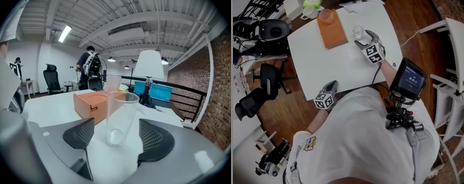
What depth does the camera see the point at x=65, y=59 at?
234.5 cm

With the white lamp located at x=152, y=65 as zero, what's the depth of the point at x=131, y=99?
-15.8 cm

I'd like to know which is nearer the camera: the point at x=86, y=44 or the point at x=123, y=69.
The point at x=86, y=44

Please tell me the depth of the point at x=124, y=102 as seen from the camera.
8.2 cm

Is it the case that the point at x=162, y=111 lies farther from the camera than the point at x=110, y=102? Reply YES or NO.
YES

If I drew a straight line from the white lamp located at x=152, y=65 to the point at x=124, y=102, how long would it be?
32.1 cm

